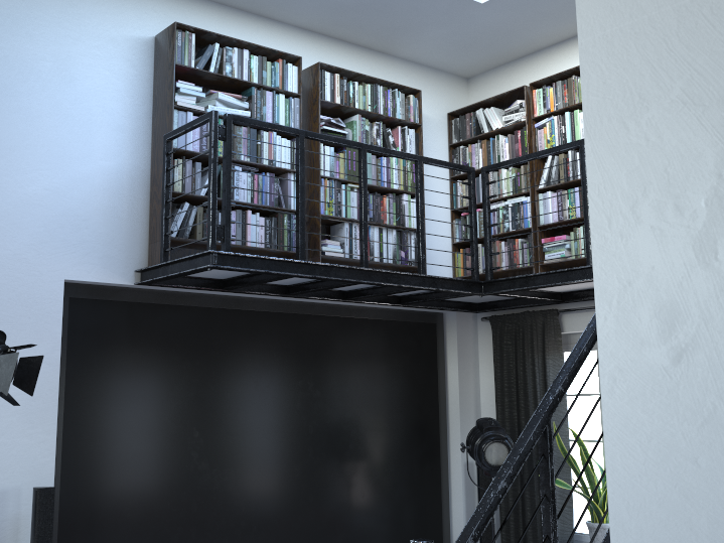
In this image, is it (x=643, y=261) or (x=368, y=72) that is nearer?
(x=643, y=261)

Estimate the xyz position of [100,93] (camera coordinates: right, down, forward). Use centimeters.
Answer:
(-170, -116, 566)

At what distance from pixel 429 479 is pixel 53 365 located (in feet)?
10.8

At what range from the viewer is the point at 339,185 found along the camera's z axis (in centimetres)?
651

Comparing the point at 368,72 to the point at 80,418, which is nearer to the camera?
the point at 80,418

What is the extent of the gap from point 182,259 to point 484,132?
10.6ft

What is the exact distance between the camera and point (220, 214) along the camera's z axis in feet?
19.2

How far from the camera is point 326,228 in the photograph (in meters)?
6.71

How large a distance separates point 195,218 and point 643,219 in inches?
188

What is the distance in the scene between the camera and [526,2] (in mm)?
6471

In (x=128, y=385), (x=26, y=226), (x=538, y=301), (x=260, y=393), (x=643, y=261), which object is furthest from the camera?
(x=538, y=301)

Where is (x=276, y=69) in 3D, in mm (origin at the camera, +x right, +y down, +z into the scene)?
(-611, -1447, 6299)

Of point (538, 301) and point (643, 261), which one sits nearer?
point (643, 261)

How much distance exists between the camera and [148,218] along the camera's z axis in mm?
5779

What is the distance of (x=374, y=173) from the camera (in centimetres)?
674

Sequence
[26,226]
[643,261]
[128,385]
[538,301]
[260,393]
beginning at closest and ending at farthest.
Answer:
[643,261] → [26,226] → [128,385] → [260,393] → [538,301]

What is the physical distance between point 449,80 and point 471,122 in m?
0.54

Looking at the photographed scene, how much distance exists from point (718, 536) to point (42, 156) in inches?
196

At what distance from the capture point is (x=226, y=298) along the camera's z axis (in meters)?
6.22

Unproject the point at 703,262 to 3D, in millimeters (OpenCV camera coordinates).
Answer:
(423, -12, 1137)

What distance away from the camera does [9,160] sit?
5.22 m

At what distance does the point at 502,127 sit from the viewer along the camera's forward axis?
723 centimetres

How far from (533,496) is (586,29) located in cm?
611
